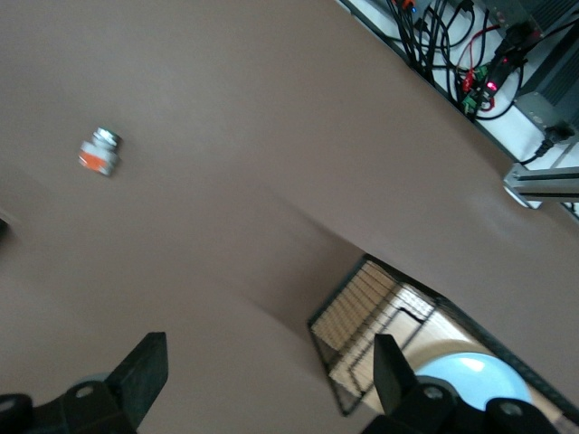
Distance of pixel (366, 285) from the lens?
~22.0 in
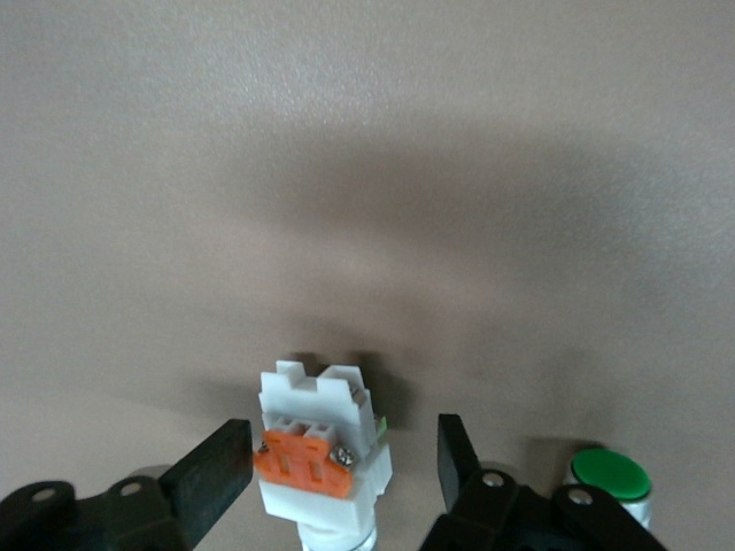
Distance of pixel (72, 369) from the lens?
~6.8 in
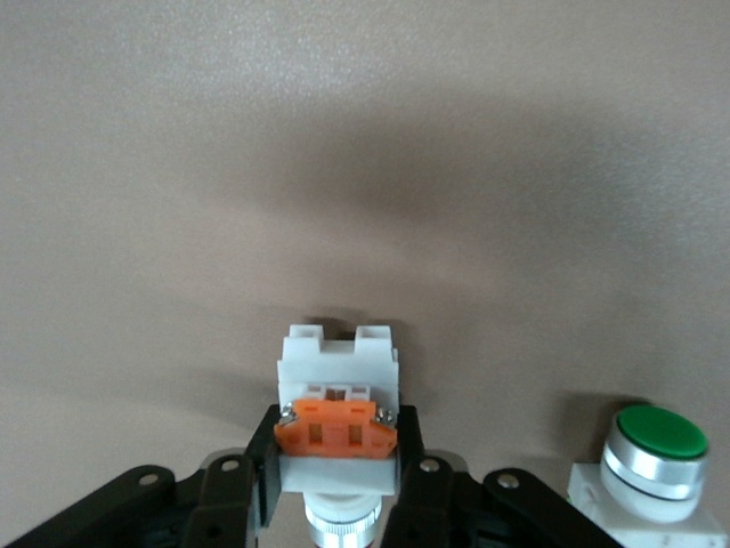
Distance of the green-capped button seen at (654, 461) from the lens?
~5.3 in
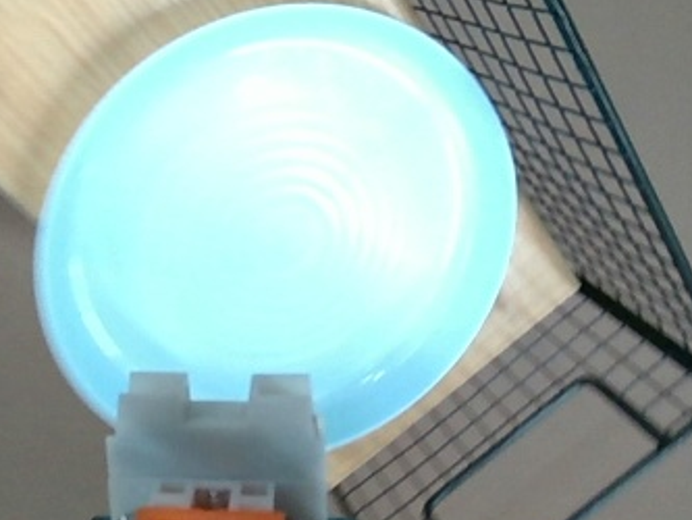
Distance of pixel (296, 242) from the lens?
~12.3 in
